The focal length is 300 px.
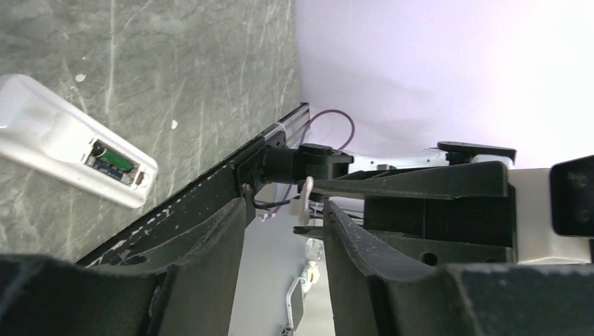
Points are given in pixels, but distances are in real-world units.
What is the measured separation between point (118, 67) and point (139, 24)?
4.8cm

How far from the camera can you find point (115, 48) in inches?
9.85

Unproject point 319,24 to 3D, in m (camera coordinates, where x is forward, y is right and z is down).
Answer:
(0.687, 0.052, -0.331)

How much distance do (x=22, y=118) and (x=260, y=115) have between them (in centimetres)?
36.9

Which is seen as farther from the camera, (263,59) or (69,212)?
(263,59)

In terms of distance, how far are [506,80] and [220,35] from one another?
57.5 cm

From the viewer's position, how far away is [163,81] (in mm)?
304

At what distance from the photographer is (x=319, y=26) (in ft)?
2.260

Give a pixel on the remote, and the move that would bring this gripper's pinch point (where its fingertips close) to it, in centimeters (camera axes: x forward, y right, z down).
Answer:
(66, 151), offset (5.2, -14.8, -3.0)

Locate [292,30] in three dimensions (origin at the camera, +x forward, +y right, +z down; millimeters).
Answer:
(631, -8, -292)

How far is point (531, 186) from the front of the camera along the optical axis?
0.175 m

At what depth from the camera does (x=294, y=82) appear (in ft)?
2.209

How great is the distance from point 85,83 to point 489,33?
685 mm

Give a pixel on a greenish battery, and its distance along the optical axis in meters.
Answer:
(112, 162), 0.237 meters

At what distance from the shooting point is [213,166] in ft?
1.353

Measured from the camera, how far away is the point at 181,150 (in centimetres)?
34.1

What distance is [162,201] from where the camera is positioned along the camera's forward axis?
0.320m

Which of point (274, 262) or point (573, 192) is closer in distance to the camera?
point (573, 192)

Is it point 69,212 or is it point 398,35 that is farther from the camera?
point 398,35
